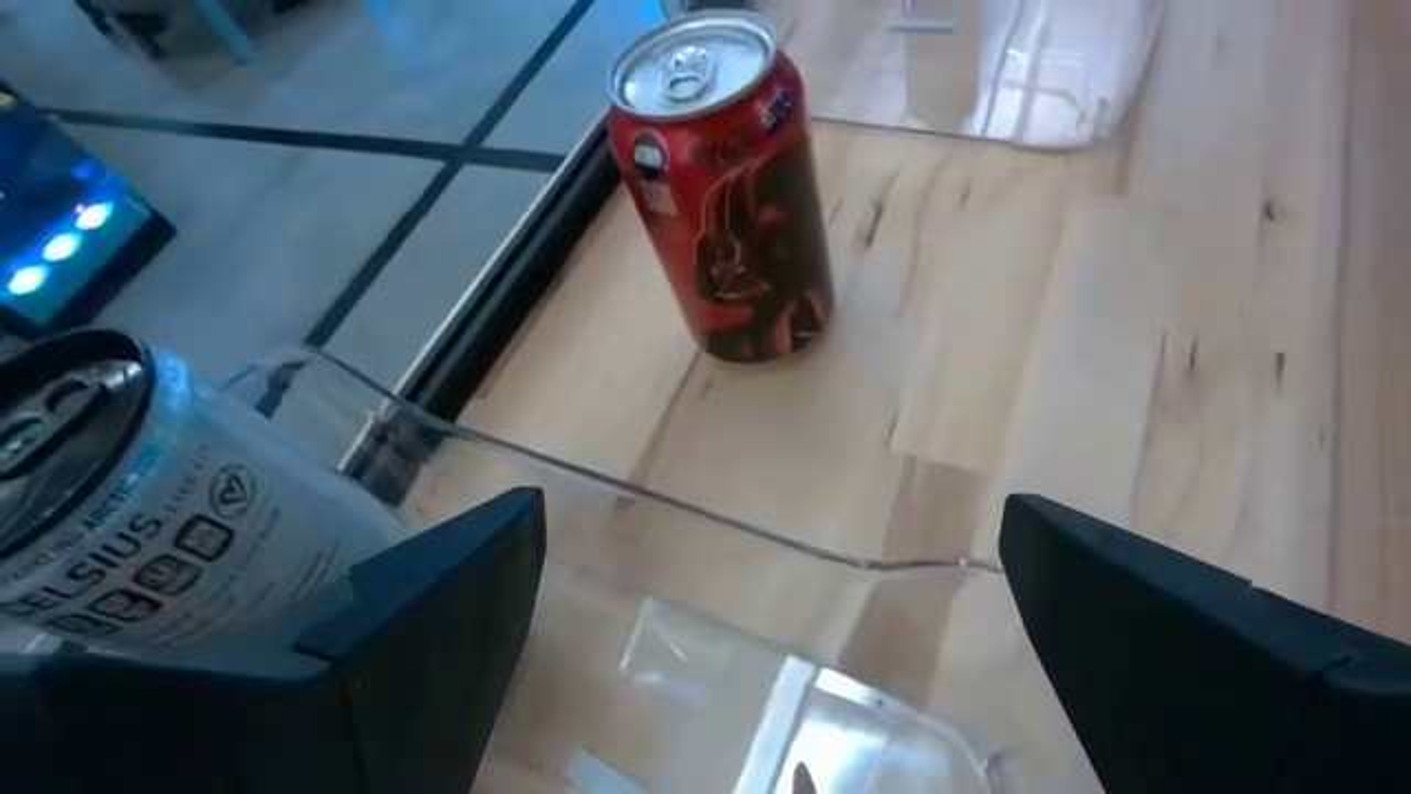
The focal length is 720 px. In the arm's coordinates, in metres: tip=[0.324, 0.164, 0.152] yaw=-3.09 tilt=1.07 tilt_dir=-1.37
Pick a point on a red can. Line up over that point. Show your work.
Red can: at (724, 188)
Where the gripper would land: (877, 760)
Gap right in the image ≈ -0.014 m
Gap up in the image ≈ 0.139 m
Image right, in the arm's axes = (cos(yaw), sin(yaw)) = (cos(-3.09), sin(-3.09)) = (-0.999, -0.052)
Image up, in the arm's axes = (-sin(yaw), cos(yaw)) = (0.052, -0.999)
Move = gap right × image right + gap up × image up = -0.014 × (-0.999, -0.052) + 0.139 × (0.052, -0.999) = (0.021, -0.138) m
Target = tip + move = (0.324, 0.164) + (0.021, -0.138) = (0.345, 0.026) m
Distance to move = √(0.021² + (-0.138)²) = 0.140 m
Lined up already (within 0.02 m)? 0.140 ≥ 0.02, so no
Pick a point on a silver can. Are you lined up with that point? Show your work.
Silver can: at (111, 508)
Where the gripper would land: (877, 760)
Gap right in the image ≈ -0.115 m
Gap up in the image ≈ 0.011 m
Image right, in the arm's axes = (cos(yaw), sin(yaw)) = (cos(-3.09), sin(-3.09)) = (-0.999, -0.052)
Image up, in the arm's axes = (-sin(yaw), cos(yaw)) = (0.052, -0.999)
Move = gap right × image right + gap up × image up = -0.115 × (-0.999, -0.052) + 0.011 × (0.052, -0.999) = (0.115, -0.005) m
Target = tip + move = (0.324, 0.164) + (0.115, -0.005) = (0.439, 0.159) m
Distance to move = √(0.115² + (-0.005)²) = 0.115 m
Lined up (within 0.02 m)? 0.115 ≥ 0.02, so no
